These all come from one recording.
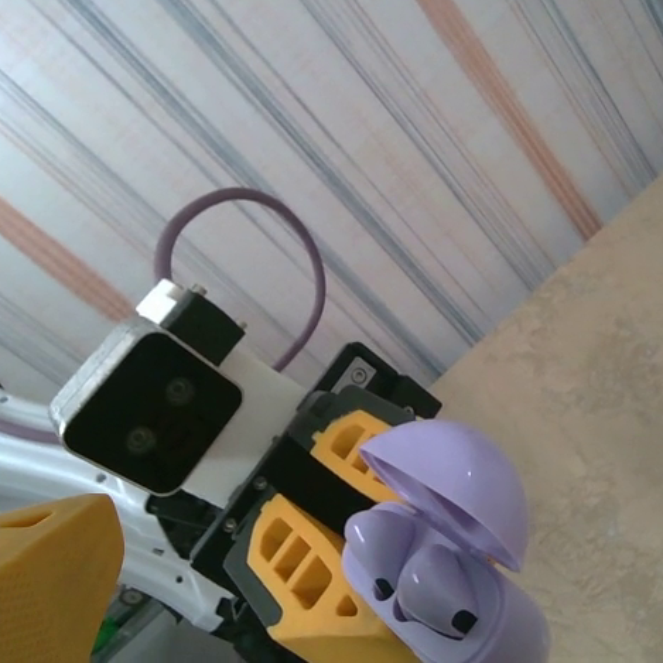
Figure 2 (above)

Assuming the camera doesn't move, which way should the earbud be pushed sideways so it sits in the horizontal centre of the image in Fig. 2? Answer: Left
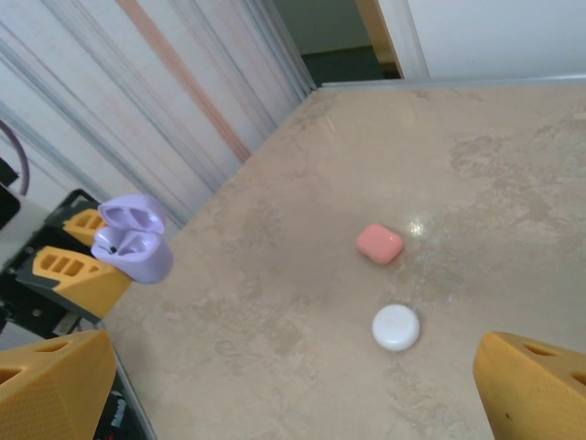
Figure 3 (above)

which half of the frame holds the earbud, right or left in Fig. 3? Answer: Left
